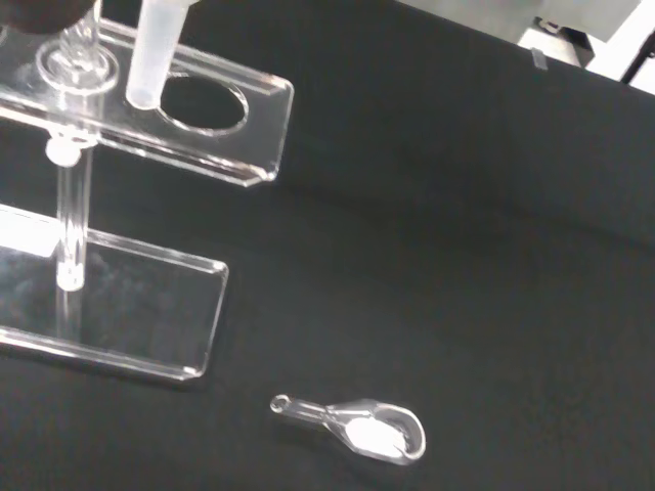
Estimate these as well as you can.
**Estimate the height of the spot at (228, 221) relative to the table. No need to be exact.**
0 inches

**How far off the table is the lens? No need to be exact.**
15 inches

